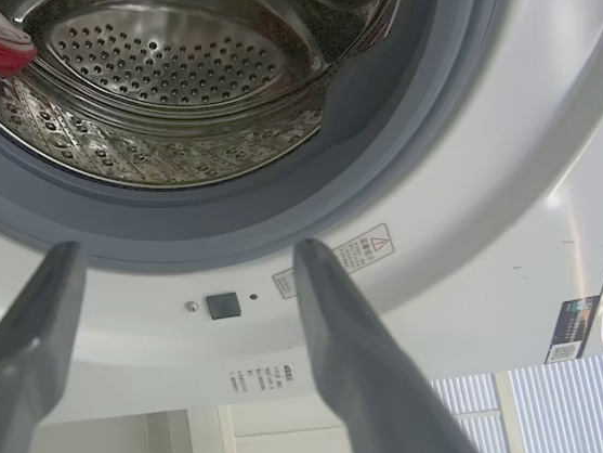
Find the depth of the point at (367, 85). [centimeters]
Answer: 33.9 cm from the camera.
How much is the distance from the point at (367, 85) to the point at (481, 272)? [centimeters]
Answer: Best guess: 13.5 cm.
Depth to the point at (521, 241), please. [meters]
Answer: Estimated at 0.337 m.
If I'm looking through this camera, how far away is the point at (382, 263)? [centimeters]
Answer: It's 35.5 cm away.
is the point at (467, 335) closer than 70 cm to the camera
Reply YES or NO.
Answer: YES
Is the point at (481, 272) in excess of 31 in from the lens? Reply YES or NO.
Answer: NO
